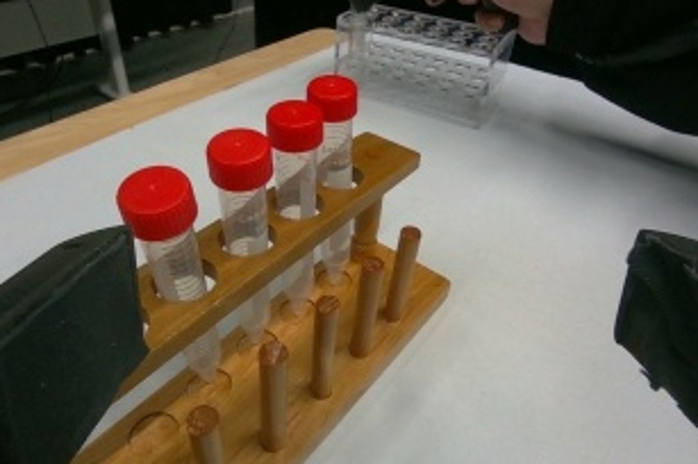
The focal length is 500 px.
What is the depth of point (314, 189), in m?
0.202
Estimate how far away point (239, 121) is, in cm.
45.0
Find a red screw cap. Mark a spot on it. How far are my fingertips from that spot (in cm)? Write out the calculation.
Where the fingertips would meet: at (374, 261), depth: about 11.4 cm
Red screw cap: at (155, 194), depth: about 14.0 cm
Forward = object depth - fingertip depth = 14.0 - 11.4 = 2.6 cm
Right of the fingertips: about -5.9 cm
Down from the fingertips: about -1.7 cm
Straight-line distance = sqrt(forward^2 + right^2 + down^2) = sqrt(2.6^2 + (-5.9)^2 + (-1.7)^2) = 6.7 cm
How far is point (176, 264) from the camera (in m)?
0.154
